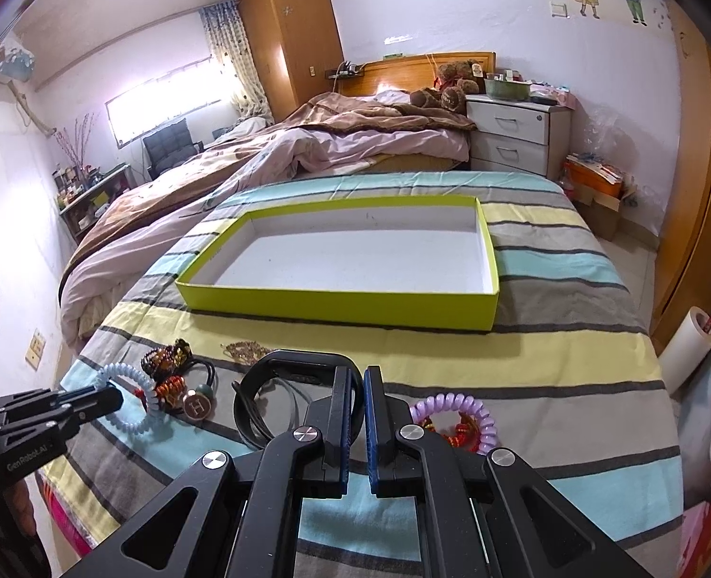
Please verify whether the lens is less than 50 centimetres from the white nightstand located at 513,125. no
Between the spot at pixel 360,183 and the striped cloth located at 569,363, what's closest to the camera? the striped cloth located at 569,363
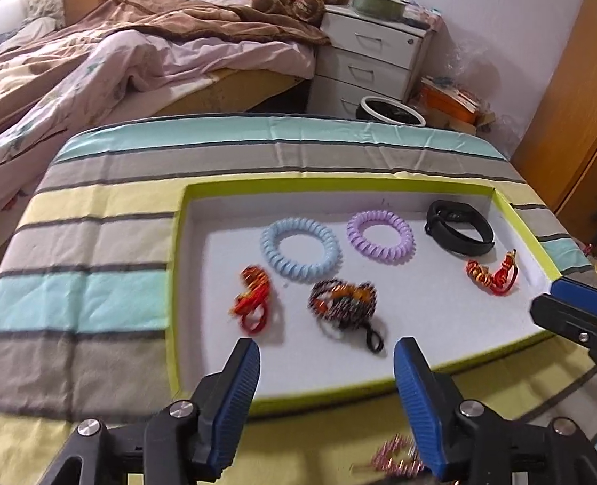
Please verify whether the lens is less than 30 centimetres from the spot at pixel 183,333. yes
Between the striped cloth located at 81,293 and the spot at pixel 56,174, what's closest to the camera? the striped cloth located at 81,293
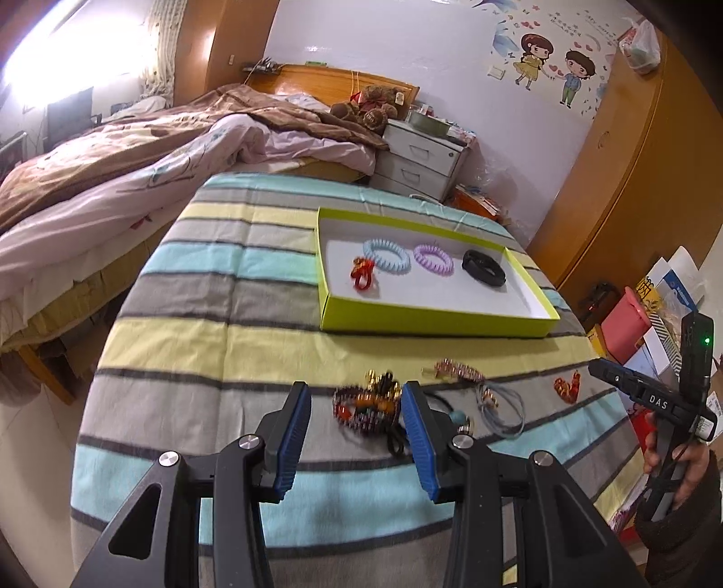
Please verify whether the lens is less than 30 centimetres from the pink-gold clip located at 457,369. yes
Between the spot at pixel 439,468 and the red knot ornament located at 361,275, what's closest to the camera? the spot at pixel 439,468
